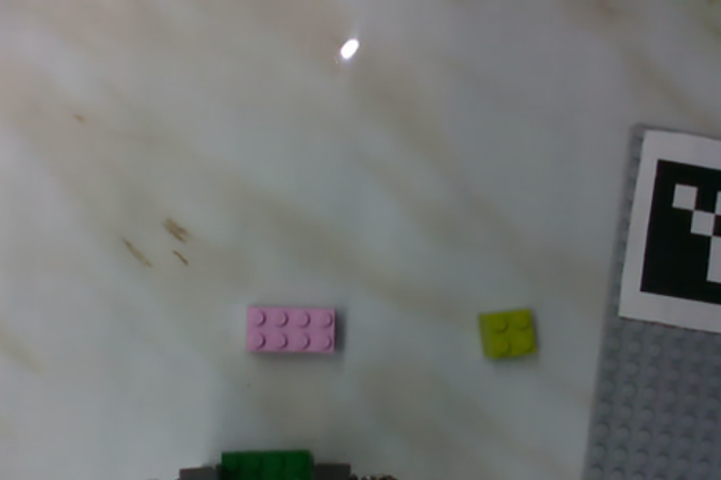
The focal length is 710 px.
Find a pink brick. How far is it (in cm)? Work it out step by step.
Pixel: (292, 330)
Endpoints: (247, 329), (336, 331)
Apparent span = √((336 − 247)² + (331 − 329)²) = 89 px
Actual span ≈ 3.2 cm
Depth = focal length × actual span ÷ apparent span = 710 × 3.2 ÷ 89 = 25.5 cm
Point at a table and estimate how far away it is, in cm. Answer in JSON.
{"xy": [130, 175], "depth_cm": 26.6}
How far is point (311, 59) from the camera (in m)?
0.27
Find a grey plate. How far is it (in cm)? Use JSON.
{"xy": [683, 460], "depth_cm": 26.6}
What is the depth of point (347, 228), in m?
0.27
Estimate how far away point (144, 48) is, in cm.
26.8
